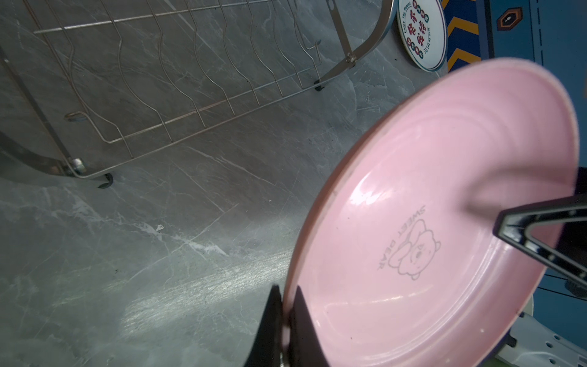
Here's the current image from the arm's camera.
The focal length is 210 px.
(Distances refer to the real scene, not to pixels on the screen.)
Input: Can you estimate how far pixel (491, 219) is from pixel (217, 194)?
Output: 0.260 metres
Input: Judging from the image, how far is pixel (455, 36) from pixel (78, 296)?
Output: 0.922 metres
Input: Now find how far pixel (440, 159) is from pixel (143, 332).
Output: 0.308 metres
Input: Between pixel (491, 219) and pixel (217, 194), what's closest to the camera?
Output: pixel (491, 219)
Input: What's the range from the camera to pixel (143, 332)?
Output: 0.221 metres
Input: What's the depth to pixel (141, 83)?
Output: 0.225 metres
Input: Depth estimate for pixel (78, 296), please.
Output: 0.197 metres
